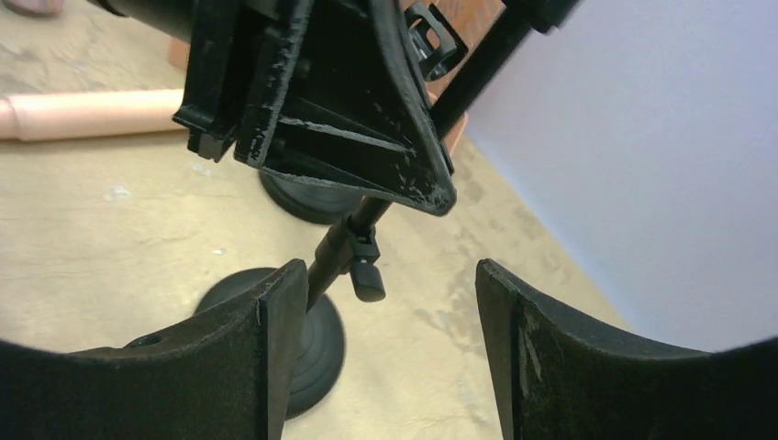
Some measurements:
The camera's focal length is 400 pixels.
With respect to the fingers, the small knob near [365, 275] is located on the left.
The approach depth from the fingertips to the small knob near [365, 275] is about 1.5 centimetres.
